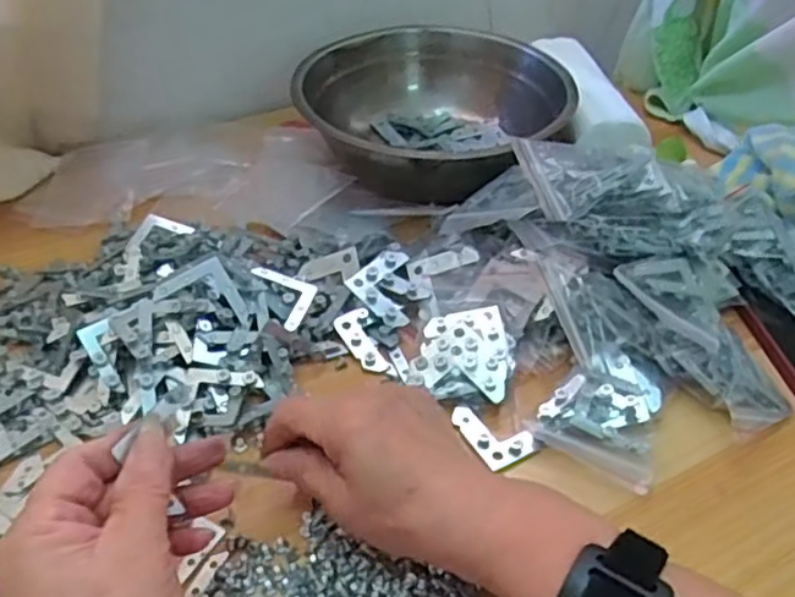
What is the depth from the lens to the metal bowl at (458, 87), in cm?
58.8
